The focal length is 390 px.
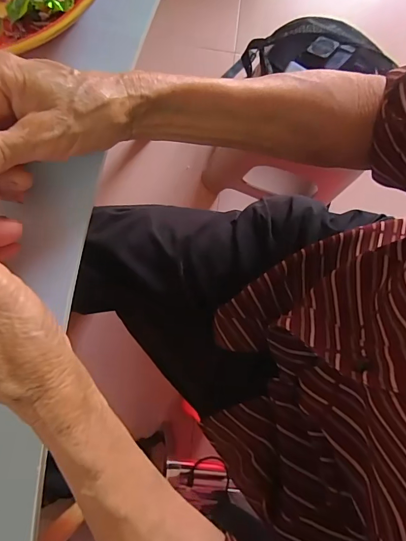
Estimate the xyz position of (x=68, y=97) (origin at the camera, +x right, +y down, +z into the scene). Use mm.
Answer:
(-74, -95, 193)

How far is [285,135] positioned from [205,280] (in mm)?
175

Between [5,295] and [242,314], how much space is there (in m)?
0.258

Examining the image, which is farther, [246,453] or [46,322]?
[246,453]

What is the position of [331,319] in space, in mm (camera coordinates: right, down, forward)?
(98, 35, 327)

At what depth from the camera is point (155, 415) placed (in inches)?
37.89

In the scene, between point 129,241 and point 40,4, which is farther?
point 129,241

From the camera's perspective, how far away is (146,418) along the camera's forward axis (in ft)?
3.133

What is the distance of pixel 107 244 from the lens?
39.4 centimetres

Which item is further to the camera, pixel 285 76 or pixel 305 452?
pixel 305 452

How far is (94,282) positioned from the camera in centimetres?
38.8

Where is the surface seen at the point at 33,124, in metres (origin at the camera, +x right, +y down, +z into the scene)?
(-0.090, -0.078, 0.186)

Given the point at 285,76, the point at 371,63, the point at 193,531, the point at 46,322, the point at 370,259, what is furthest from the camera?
the point at 371,63

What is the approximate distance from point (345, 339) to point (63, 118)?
251mm

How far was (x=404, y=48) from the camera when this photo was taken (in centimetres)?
166.9

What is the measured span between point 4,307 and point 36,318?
0.016 metres

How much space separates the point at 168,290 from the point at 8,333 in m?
0.238

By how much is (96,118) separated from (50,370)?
0.442ft

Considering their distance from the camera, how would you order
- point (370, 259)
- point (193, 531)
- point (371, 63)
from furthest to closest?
point (371, 63) → point (370, 259) → point (193, 531)

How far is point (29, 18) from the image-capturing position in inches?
9.59

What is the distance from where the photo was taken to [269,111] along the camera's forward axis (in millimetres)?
273

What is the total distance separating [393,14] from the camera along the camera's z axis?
1.603 metres

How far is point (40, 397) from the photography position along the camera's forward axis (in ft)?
0.601
